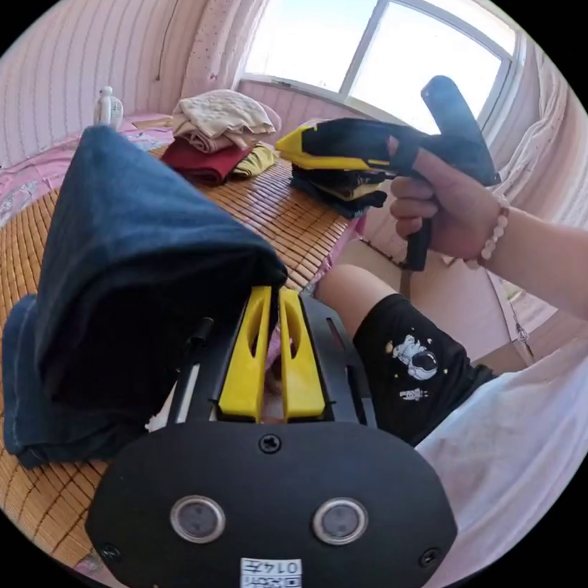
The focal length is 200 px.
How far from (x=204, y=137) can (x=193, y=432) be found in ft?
2.386

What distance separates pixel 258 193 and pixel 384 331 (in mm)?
572

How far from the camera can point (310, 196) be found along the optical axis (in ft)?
2.361

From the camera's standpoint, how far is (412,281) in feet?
5.750

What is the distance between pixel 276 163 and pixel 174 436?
1049 mm

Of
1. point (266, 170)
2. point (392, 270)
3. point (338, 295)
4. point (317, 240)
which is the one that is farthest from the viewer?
point (392, 270)

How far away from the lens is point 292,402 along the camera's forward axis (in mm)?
64

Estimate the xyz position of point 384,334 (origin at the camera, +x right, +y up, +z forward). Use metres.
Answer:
(0.162, -0.072, 0.338)

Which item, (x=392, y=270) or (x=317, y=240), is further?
(x=392, y=270)

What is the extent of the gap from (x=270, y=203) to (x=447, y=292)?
1.316 metres

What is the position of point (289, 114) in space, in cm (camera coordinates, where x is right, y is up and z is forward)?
(-0.6, 151.8, 129.0)

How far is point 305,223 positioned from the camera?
1.968 ft

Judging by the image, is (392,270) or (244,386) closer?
(244,386)

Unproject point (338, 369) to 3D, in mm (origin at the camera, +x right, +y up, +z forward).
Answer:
(18, -30, 76)

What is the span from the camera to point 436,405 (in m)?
0.225

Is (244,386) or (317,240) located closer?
(244,386)

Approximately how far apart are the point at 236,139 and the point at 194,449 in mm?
743

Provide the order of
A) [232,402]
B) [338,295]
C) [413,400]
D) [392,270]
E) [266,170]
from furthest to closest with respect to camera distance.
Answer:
1. [392,270]
2. [266,170]
3. [338,295]
4. [413,400]
5. [232,402]

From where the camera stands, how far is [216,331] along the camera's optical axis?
0.283 feet

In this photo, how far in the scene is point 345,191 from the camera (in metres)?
0.614

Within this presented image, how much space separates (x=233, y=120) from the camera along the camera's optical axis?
0.485 m

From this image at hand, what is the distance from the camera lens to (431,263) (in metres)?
1.569

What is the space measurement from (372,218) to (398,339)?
166.0cm
